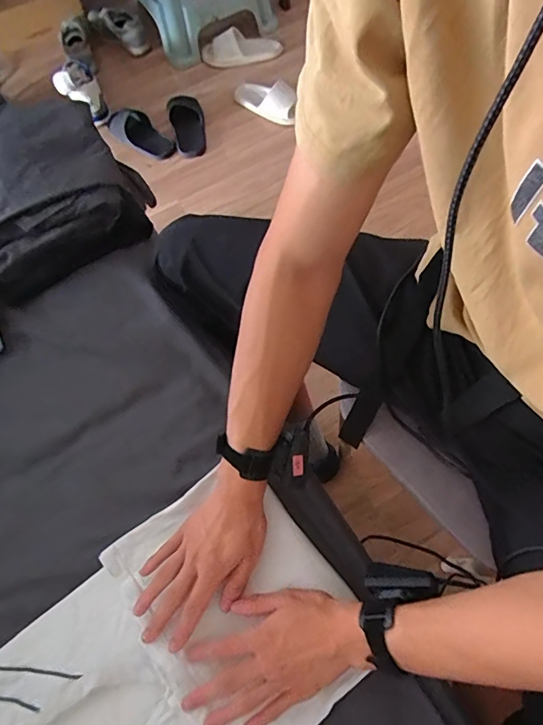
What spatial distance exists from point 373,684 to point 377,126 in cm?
52.1

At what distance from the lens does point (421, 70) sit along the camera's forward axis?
254 mm

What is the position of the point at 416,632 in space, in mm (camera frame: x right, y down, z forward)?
(124, 229, 375)

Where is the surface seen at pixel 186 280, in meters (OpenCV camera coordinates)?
(-0.114, -0.111, 0.652)

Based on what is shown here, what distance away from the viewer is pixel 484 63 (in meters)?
0.243

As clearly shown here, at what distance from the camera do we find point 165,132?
1474mm

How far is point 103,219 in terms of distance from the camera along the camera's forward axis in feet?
2.421

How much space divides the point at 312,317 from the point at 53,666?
47.8 centimetres

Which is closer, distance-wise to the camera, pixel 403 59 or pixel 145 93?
pixel 403 59

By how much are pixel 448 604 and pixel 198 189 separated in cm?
129.5

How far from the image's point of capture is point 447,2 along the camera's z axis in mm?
230

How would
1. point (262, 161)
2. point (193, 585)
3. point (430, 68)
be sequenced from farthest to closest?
1. point (262, 161)
2. point (193, 585)
3. point (430, 68)

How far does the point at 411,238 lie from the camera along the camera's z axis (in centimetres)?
59.9

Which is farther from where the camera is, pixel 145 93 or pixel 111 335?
pixel 145 93

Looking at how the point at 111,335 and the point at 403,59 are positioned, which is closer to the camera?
the point at 403,59

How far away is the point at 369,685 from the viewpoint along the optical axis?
0.471 metres

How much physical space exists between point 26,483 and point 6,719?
0.263m

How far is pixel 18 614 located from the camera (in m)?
0.555

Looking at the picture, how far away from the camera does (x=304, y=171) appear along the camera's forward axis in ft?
1.155

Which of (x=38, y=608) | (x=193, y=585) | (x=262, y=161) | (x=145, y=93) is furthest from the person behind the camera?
(x=145, y=93)

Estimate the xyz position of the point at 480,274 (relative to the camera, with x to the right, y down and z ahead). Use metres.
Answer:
(0.155, -0.064, 0.336)

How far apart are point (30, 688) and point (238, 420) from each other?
369mm

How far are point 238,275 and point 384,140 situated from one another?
350mm
